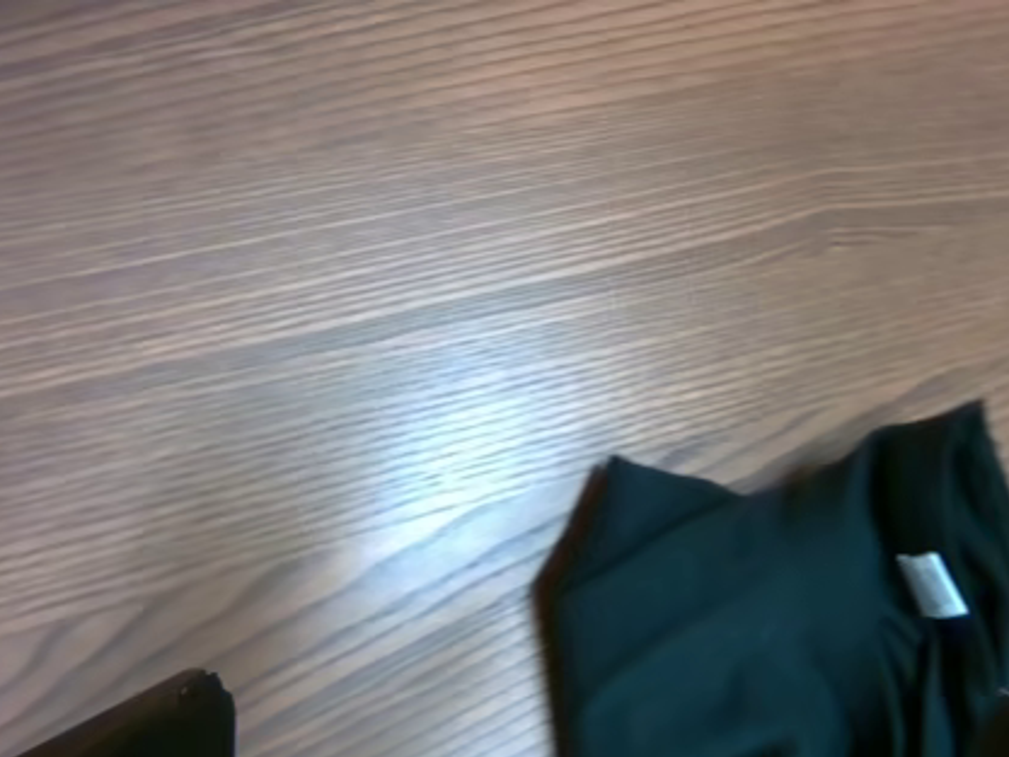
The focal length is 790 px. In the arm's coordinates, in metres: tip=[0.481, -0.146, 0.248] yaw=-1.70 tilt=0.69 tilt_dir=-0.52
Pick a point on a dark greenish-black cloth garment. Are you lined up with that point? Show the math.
Dark greenish-black cloth garment: at (770, 702)
Going straight down, the gripper lands at: (423, 614)
Gap right in the picture: about 0.149 m
Gap up in the picture: about -0.038 m
Picture right, in the arm's axes = (cos(yaw), sin(yaw)) = (cos(-1.70), sin(-1.70)) = (-0.129, -0.992)
Picture up, in the arm's axes = (-sin(yaw), cos(yaw)) = (0.992, -0.129)
Move = gap right * picture right + gap up * picture up = 0.149 * (-0.129, -0.992) + (-0.038) * (0.992, -0.129) = (-0.057, -0.143) m
Goal = tip + move = (0.481, -0.146) + (-0.057, -0.143) = (0.424, -0.289) m
Distance to move = sqrt((-0.057)^2 + (-0.143)^2) = 0.154 m
Lined up (within 0.02 m)? 0.154 >= 0.02, so no
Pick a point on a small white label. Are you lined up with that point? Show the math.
Small white label: at (932, 584)
Going straight down, the gripper lands at: (423, 614)
Gap right in the picture: about 0.202 m
Gap up in the picture: about 0.014 m
Picture right, in the arm's axes = (cos(yaw), sin(yaw)) = (cos(-1.70), sin(-1.70)) = (-0.129, -0.992)
Picture up, in the arm's axes = (-sin(yaw), cos(yaw)) = (0.992, -0.129)
Move = gap right * picture right + gap up * picture up = 0.202 * (-0.129, -0.992) + 0.014 * (0.992, -0.129) = (-0.012, -0.202) m
Goal = tip + move = (0.481, -0.146) + (-0.012, -0.202) = (0.469, -0.348) m
Distance to move = sqrt((-0.012)^2 + (-0.202)^2) = 0.202 m
Lined up (within 0.02 m)? 0.202 >= 0.02, so no
